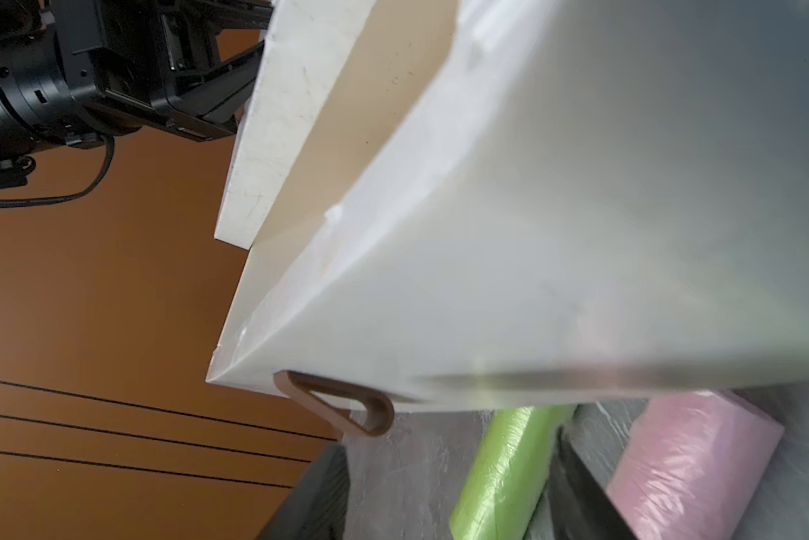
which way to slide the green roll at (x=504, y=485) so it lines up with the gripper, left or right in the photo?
left
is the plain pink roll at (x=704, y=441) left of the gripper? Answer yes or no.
no
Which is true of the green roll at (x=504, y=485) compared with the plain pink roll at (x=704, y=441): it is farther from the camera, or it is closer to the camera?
farther
